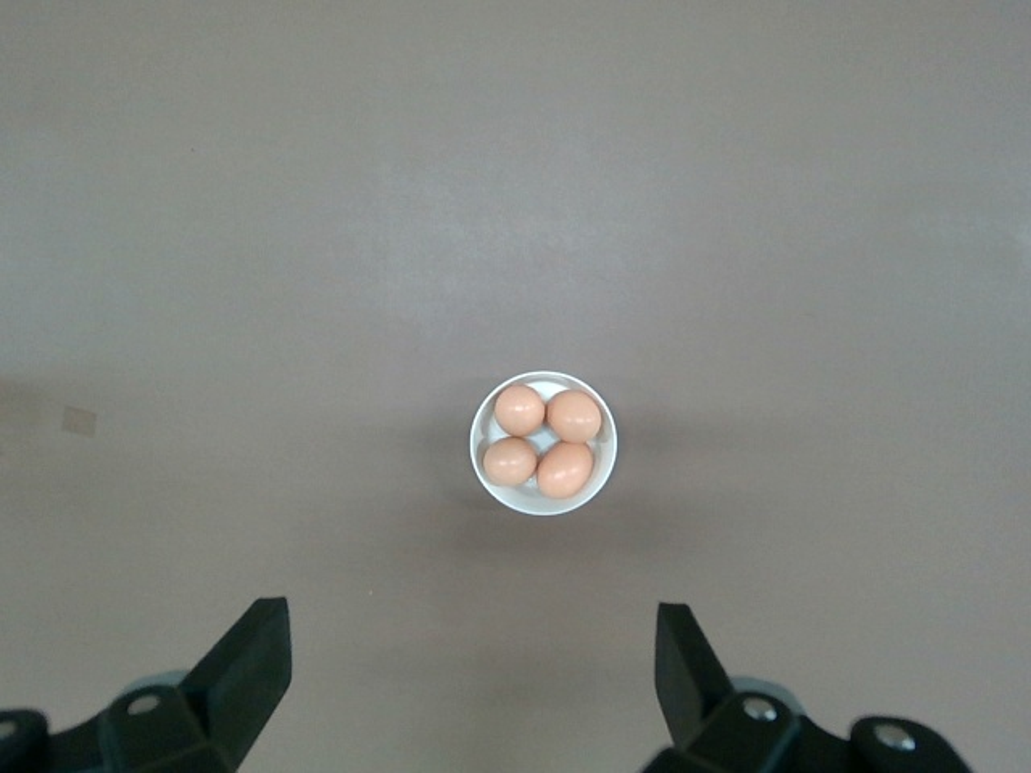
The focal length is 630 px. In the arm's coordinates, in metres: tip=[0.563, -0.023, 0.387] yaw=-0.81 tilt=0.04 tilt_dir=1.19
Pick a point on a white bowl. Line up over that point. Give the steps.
White bowl: at (524, 498)
Where the gripper would land: (508, 428)
Offset right in the image ≈ 0.011 m
Offset up in the image ≈ -0.061 m
Image right, in the arm's axes = (cos(yaw), sin(yaw)) = (cos(-0.81), sin(-0.81)) = (0.689, -0.724)
Image up, in the arm's axes = (-sin(yaw), cos(yaw)) = (0.724, 0.689)
Move = offset right × image right + offset up × image up = 0.011 × (0.689, -0.724) + (-0.061) × (0.724, 0.689) = (-0.037, -0.050) m
Target = tip + move = (0.563, -0.023) + (-0.037, -0.050) = (0.526, -0.073) m
Length of the move = √((-0.037)² + (-0.050)²) = 0.062 m
Lined up already (within 0.02 m)? 0.062 ≥ 0.02, so no
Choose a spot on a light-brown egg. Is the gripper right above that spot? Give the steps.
Light-brown egg: at (517, 406)
Where the gripper would land: (508, 428)
Offset right in the image ≈ 0.007 m
Offset up in the image ≈ 0.018 m
Image right, in the arm's axes = (cos(yaw), sin(yaw)) = (cos(-0.81), sin(-0.81)) = (0.689, -0.724)
Image up, in the arm's axes = (-sin(yaw), cos(yaw)) = (0.724, 0.689)
Move = offset right × image right + offset up × image up = 0.007 × (0.689, -0.724) + 0.018 × (0.724, 0.689) = (0.018, 0.007) m
Target = tip + move = (0.563, -0.023) + (0.018, 0.007) = (0.581, -0.016) m
Length of the move = √(0.018² + 0.007²) = 0.019 m
Lined up (within 0.02 m)? 0.019 < 0.02, so yes
